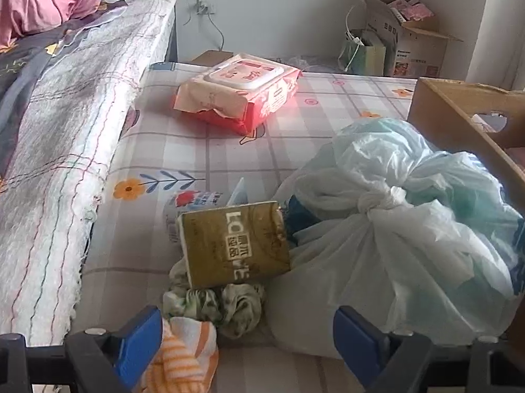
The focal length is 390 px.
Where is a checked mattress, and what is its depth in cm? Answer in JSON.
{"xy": [191, 158], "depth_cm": 45.6}
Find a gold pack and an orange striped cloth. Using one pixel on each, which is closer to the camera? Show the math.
Gold pack: at (236, 244), depth ~ 26.9 cm
Orange striped cloth: at (184, 370), depth ~ 22.0 cm
Comparison: 22.0 < 26.9
Closer to the camera: orange striped cloth
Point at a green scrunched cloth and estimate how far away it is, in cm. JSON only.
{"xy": [215, 304], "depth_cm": 25.9}
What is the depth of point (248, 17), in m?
1.777
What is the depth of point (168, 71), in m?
0.626
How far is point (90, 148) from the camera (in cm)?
36.5
